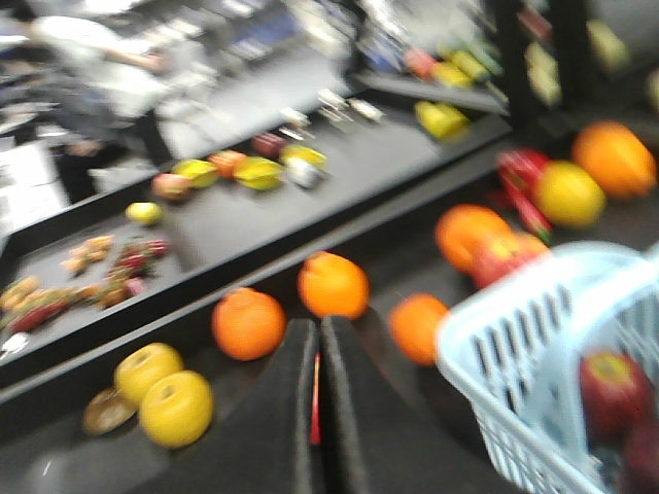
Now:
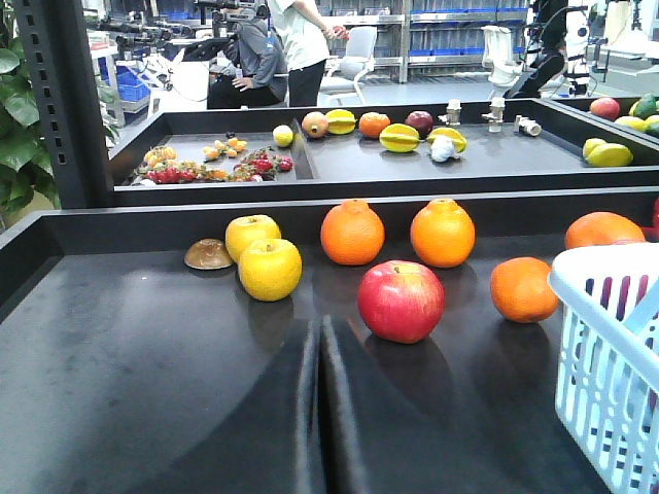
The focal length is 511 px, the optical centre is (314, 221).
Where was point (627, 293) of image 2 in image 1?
[511, 331]
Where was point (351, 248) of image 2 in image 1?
[253, 343]
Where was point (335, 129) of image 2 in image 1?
[200, 182]
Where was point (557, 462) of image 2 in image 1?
out of view
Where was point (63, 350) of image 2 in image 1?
out of view
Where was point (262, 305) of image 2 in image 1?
[185, 451]
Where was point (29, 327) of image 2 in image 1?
out of view
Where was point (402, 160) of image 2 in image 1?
[274, 197]
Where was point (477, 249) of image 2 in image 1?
[372, 284]
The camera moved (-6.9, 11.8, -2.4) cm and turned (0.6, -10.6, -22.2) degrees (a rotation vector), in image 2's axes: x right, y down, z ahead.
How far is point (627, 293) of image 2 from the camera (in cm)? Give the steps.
In image 1: (511, 331)
Lens distortion: small
With the camera's turn undone = (511, 331) rotated by (-0.6, 10.6, 22.2) degrees = (563, 438)
Parallax in y = 438 − 293 = 145 px
Pixels from centre = 438 − 221 = 217 px
Depth = (focal length × move down − pixels from centre × move ahead) / parallax = (511 × 11.8 − 217 × (-2.4)) / 145 = (6029.8 − (-520.8)) / 145 = 6550.6 / 145 = 45.2 cm
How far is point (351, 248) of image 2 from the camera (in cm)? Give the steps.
In image 1: (253, 343)
Lens distortion: small
With the camera's turn undone = (253, 343) rotated by (-0.6, 10.6, 22.2) degrees = (303, 333)
Parallax in y = 333 − 248 = 85 px
Pixels from centre = 333 − 221 = 112 px
Depth = (focal length × move down − pixels from centre × move ahead) / parallax = (511 × 11.8 − 112 × (-2.4)) / 85 = (6029.8 − (-268.8)) / 85 = 6298.6 / 85 = 74.1 cm
